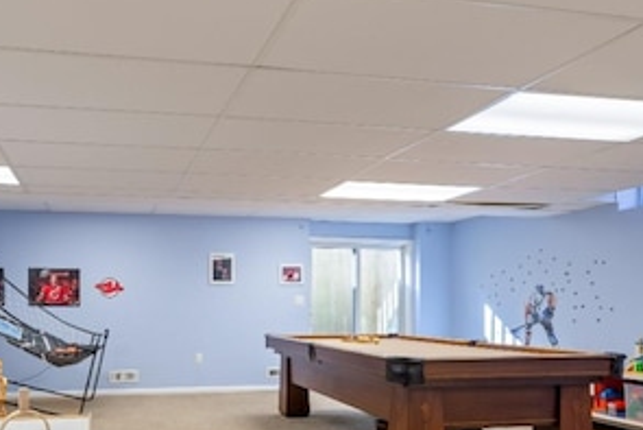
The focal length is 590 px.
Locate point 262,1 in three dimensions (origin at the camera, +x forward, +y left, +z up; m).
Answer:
(2.22, 0.23, 0.75)

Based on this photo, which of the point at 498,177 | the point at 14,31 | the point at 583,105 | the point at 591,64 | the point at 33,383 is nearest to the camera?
the point at 14,31

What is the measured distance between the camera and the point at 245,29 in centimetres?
242

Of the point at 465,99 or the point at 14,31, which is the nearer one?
the point at 14,31

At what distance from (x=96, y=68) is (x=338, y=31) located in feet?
3.66

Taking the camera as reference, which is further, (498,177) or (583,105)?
(498,177)

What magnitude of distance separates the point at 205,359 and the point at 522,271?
4245mm

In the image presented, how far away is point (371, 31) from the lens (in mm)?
2535

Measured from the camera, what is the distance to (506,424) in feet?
13.7

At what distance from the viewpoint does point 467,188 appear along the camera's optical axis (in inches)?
237

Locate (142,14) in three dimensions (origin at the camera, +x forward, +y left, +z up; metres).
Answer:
(2.23, 0.68, 0.74)

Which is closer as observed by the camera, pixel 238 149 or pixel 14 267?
pixel 238 149

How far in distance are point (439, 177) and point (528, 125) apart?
143 cm

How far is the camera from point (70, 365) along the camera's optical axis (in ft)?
21.6

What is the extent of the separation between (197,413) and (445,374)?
3210 mm

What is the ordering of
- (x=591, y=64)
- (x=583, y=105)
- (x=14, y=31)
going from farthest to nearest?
(x=583, y=105) > (x=591, y=64) > (x=14, y=31)

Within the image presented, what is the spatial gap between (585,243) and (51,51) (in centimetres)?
639

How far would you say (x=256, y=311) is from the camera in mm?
7993

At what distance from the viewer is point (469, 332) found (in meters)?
8.85

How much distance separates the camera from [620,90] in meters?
3.38

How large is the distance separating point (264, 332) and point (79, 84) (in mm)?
5639

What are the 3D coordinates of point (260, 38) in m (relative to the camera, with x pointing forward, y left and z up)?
(2.52, 0.27, 0.71)

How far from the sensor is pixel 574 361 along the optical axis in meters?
4.29
